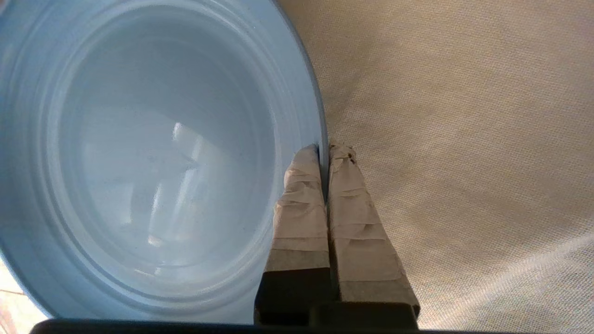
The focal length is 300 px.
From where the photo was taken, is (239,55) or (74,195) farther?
(74,195)

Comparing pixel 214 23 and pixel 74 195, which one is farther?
pixel 74 195

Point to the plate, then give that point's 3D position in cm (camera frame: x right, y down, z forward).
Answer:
(158,163), at (-9.2, -0.3, 19.7)

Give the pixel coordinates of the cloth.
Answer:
(463, 138)

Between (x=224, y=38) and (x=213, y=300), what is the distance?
0.514 ft

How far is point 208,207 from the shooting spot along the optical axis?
192 millimetres

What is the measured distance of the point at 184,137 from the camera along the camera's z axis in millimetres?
192

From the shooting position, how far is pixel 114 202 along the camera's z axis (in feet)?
0.673

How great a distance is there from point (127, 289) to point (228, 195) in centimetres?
9.7

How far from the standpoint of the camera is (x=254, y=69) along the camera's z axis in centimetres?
16.3

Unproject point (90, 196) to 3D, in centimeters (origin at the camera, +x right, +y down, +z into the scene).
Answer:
(-14.3, 2.0, 20.5)

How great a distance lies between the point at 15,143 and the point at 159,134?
0.089m

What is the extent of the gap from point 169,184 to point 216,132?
0.049m

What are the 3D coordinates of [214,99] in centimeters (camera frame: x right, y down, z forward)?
(-5.1, -4.2, 18.1)

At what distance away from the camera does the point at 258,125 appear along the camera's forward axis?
0.172 meters

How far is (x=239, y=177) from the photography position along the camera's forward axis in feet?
0.604

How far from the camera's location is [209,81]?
179 millimetres

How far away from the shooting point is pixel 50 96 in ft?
0.616
